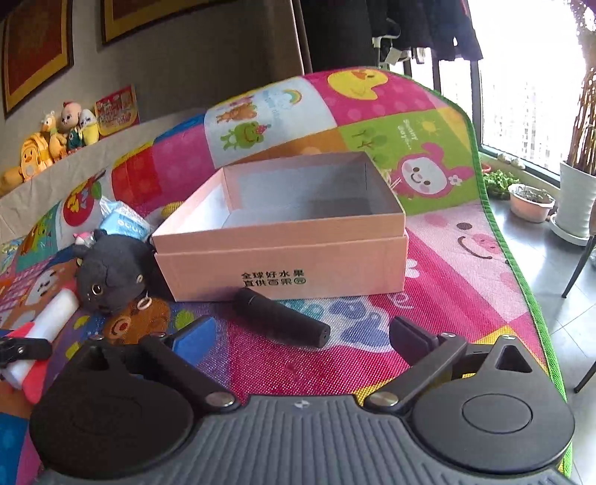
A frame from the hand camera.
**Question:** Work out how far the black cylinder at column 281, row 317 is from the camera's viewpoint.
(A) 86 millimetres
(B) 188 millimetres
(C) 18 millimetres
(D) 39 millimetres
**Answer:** (B) 188 millimetres

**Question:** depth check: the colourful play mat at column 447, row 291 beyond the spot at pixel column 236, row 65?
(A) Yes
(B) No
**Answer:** (B) No

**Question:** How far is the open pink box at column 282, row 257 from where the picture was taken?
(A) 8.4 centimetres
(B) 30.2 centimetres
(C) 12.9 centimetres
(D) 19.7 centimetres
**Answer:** (D) 19.7 centimetres

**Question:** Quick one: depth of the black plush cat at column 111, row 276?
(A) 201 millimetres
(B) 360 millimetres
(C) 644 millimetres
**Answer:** (A) 201 millimetres

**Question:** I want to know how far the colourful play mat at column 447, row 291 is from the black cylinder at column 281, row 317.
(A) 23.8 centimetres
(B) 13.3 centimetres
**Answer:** (B) 13.3 centimetres

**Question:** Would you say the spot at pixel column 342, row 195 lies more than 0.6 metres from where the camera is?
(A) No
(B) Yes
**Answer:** (A) No

